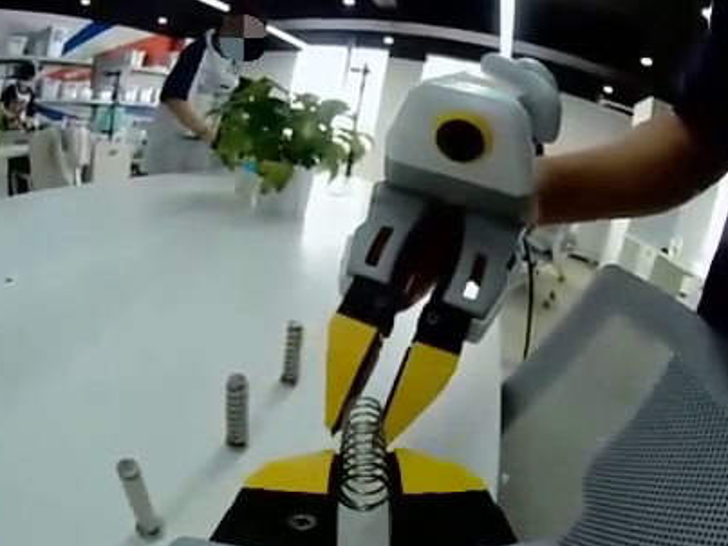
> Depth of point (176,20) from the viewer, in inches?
around 158.7in
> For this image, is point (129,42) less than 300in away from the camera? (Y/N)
Y
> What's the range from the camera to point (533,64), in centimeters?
around 16.6cm
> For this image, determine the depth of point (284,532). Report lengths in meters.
around 0.064m
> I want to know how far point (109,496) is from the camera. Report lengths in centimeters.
around 16.3cm
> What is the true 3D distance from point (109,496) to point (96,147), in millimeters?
around 2955mm
